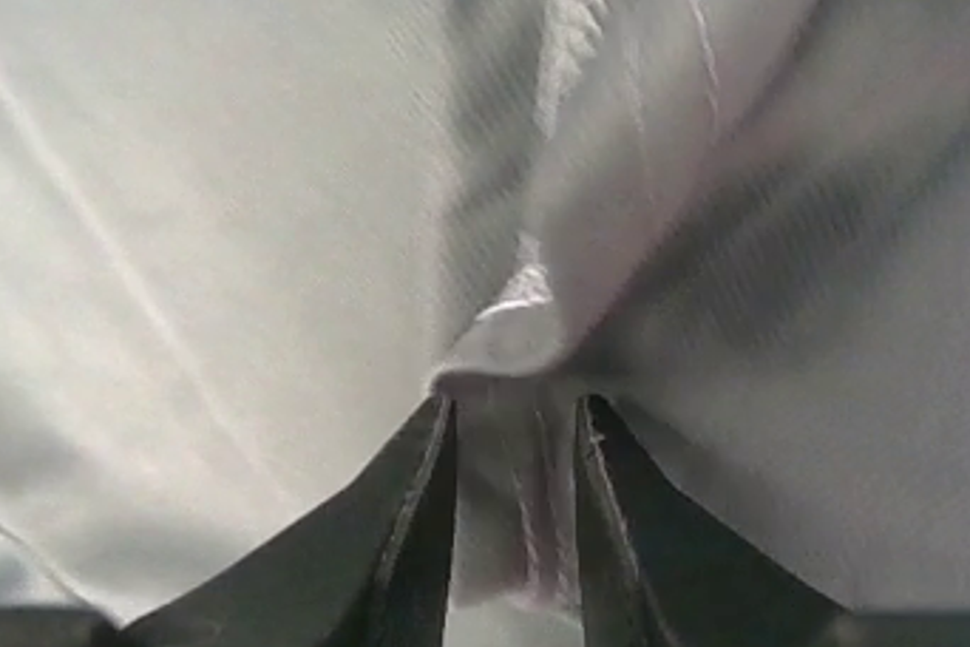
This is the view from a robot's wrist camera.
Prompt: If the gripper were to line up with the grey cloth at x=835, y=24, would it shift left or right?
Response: Right

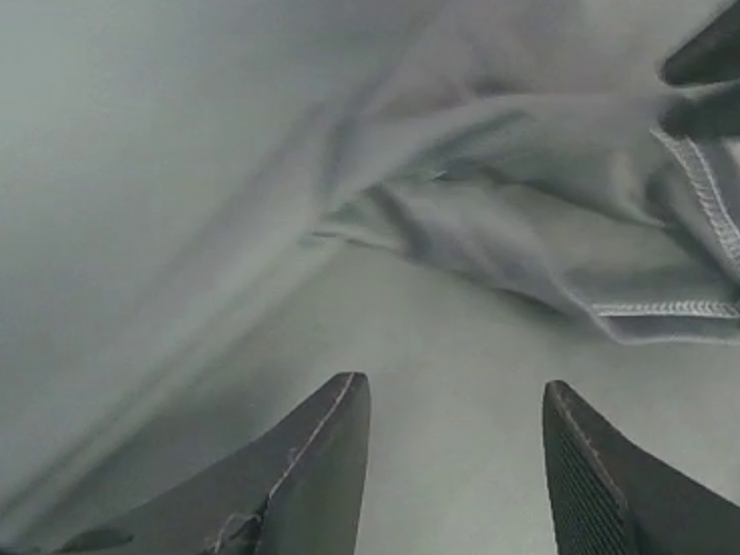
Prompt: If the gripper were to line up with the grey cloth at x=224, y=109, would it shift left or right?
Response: Left

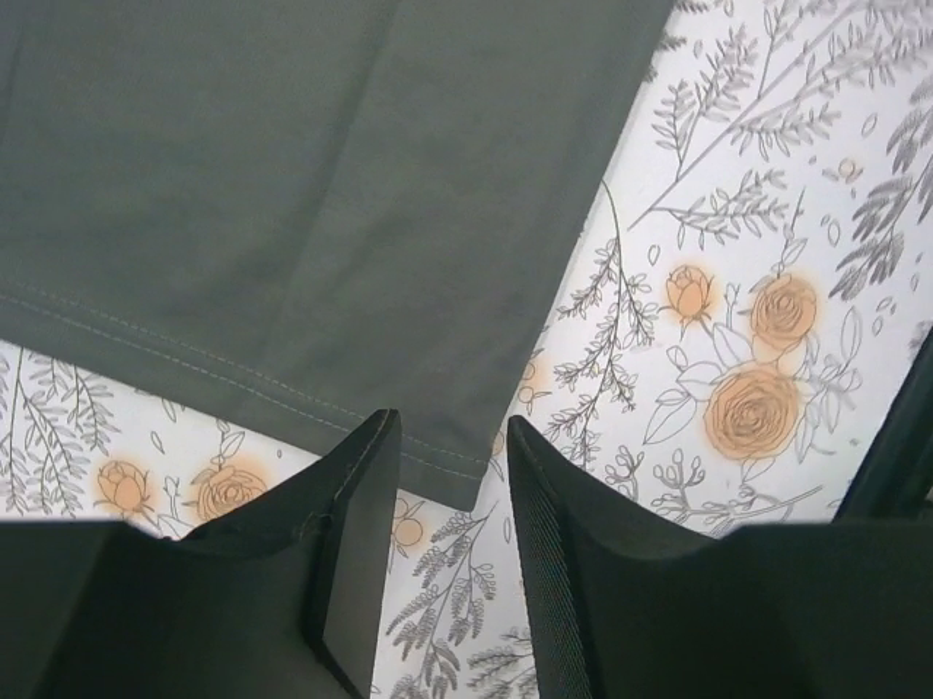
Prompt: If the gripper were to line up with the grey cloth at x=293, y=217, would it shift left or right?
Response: Left

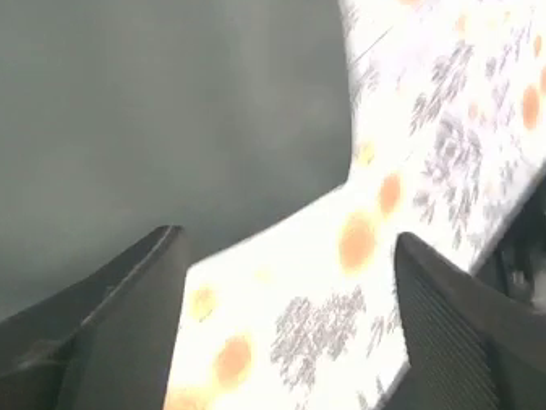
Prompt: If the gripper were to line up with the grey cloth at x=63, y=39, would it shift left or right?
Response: Left

